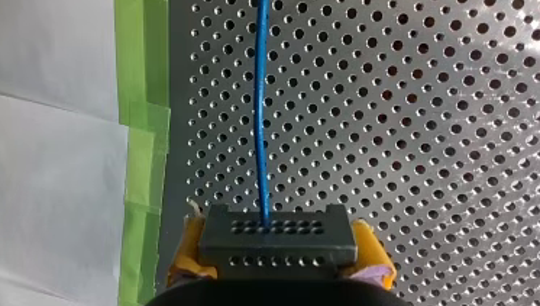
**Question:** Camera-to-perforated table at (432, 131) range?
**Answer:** ~370 mm.

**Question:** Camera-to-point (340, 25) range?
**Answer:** ~359 mm.

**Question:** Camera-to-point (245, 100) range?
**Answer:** ~397 mm.

